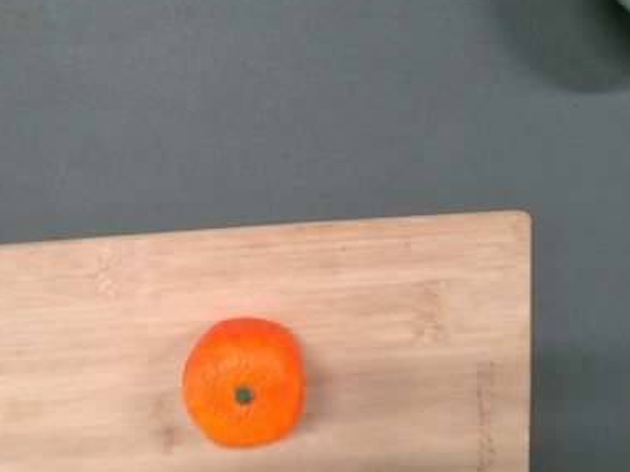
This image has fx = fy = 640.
**Find the depth of point column 58, row 380.
(A) 23 inches
(B) 39 inches
(C) 14 inches
(D) 8 inches**
(C) 14 inches

**Any idea how far point column 58, row 380 is from point column 583, row 206?
(A) 38 inches
(B) 13 inches
(C) 22 inches**
(B) 13 inches

**Based on this photo, what's the distance between point column 259, row 211 and point column 283, row 58 (inches)? Round it.**
3 inches.

**Work out how far point column 283, row 58 is from the camera's viewpoint.
(A) 26 inches
(B) 14 inches
(C) 48 inches
(D) 87 inches**
(B) 14 inches

**Camera-to-point column 583, row 206 range?
(A) 15 inches
(B) 22 inches
(C) 10 inches**
(A) 15 inches

